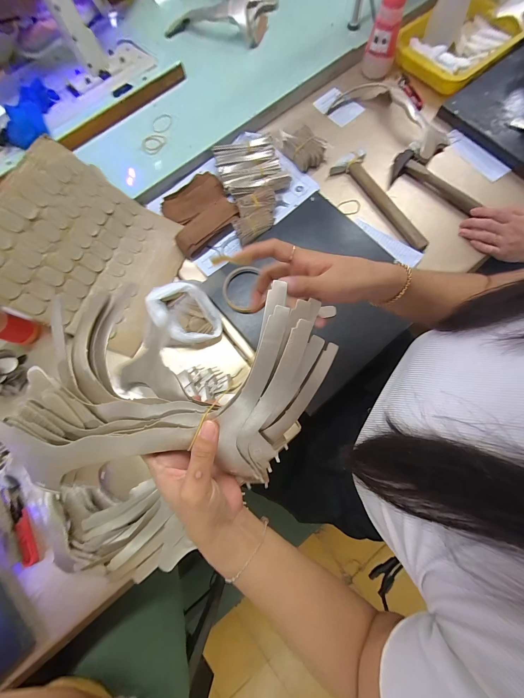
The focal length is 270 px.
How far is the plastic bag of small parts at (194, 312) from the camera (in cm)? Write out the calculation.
Edge pixels: (148, 314), (219, 314)
Actual size across the line of sight ~ 12.7 cm
Size in pixels = 219 - 148 = 71 px
Depth = focal length * actual size / size in pixels = 270 * 12.7 / 71 = 48.3 cm
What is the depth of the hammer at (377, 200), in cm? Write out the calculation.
Edge pixels: (335, 164), (428, 245)
Actual size across the line of sight ~ 24.2 cm
Size in pixels = sqrt((428 - 335)**2 + (245 - 164)**2) = 123 px
Depth = focal length * actual size / size in pixels = 270 * 24.2 / 123 = 53.1 cm
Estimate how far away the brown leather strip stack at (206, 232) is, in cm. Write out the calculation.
Edge pixels: (179, 249), (234, 204)
Actual size across the line of sight ~ 13.8 cm
Size in pixels = sqrt((234 - 179)**2 + (249 - 204)**2) = 71 px
Depth = focal length * actual size / size in pixels = 270 * 13.8 / 71 = 52.5 cm
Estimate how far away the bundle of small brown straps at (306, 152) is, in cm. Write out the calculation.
Edge pixels: (280, 131), (318, 167)
Actual size across the line of sight ~ 10.7 cm
Size in pixels = sqrt((318 - 280)**2 + (167 - 131)**2) = 52 px
Depth = focal length * actual size / size in pixels = 270 * 10.7 / 52 = 55.6 cm
